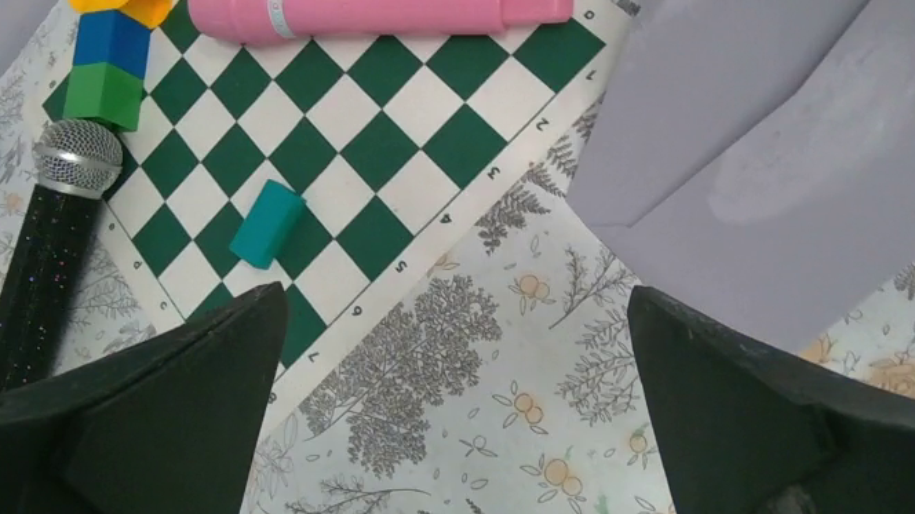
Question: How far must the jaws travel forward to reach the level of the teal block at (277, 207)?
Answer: Roughly 0.153 m.

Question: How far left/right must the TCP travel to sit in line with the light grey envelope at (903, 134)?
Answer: 0.184 m to the right.

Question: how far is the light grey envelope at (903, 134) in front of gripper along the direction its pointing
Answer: Roughly 0.102 m.

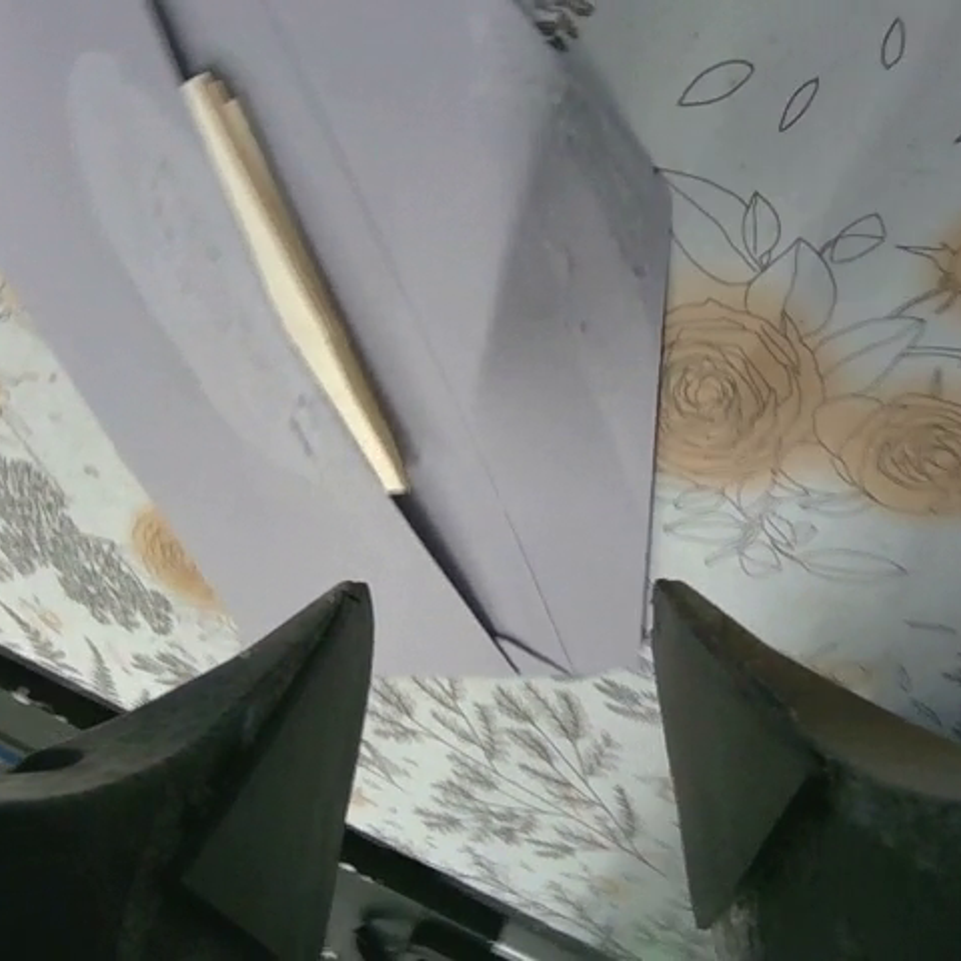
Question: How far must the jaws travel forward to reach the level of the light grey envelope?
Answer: Roughly 0.066 m.

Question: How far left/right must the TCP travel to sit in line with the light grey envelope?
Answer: 0.008 m to the left.

